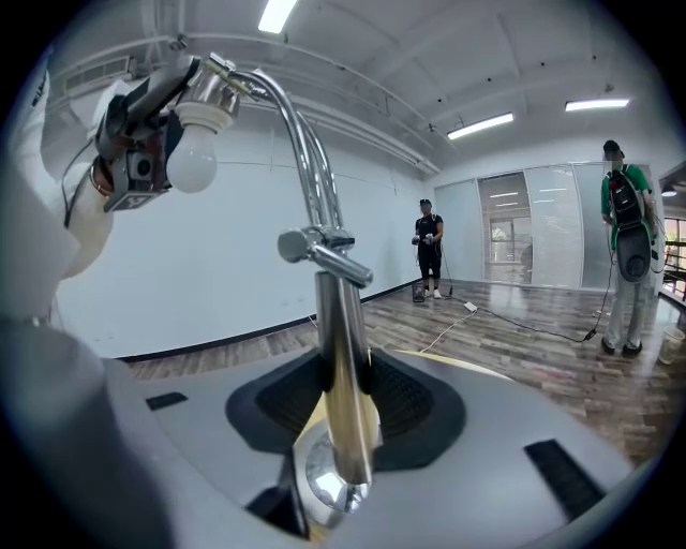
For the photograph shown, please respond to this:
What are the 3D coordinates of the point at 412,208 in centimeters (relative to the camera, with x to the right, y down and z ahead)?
(164.7, -149.5, 359.7)

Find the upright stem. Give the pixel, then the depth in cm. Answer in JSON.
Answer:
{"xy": [343, 366], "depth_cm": 7.6}

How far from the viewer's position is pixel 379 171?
3015 mm

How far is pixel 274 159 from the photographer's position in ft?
6.192

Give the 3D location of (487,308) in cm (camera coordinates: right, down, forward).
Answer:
(206.3, 54.5, 185.0)

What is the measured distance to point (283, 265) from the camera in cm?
205.6

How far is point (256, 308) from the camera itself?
6.157 feet

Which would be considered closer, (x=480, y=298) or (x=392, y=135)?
(x=480, y=298)

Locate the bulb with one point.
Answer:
[193,160]

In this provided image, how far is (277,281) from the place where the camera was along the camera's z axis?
6.604 feet

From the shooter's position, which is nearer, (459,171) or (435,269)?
(435,269)

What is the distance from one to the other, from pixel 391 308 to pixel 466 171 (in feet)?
12.335

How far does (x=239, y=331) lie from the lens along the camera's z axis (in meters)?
1.754

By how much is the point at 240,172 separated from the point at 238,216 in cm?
59.2

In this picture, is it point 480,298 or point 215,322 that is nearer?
point 215,322

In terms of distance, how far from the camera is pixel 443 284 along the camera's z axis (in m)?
3.359

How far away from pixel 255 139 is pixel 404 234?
3246 millimetres

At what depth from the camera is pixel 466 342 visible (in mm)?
1266

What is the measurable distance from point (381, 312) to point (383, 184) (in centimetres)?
251.7
